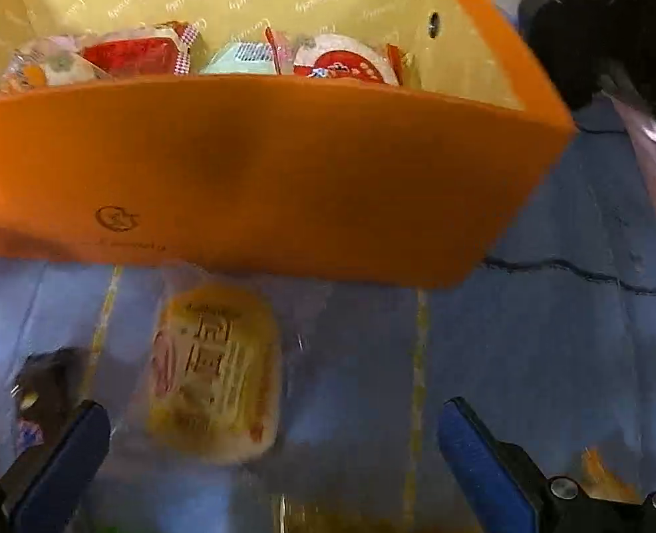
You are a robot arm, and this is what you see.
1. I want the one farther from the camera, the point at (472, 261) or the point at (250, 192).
The point at (472, 261)
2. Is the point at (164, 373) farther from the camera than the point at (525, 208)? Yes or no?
No
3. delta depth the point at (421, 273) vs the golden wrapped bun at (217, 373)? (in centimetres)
Roughly 5.5 centimetres
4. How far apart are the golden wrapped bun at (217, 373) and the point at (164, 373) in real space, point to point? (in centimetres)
Roughly 2.0 centimetres
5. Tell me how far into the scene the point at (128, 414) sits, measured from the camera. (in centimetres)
Roughly 15.6 centimetres
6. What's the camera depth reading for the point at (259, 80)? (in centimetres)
Roughly 10.2 centimetres
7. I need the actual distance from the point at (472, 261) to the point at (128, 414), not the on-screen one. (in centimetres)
Roughly 17.1 centimetres
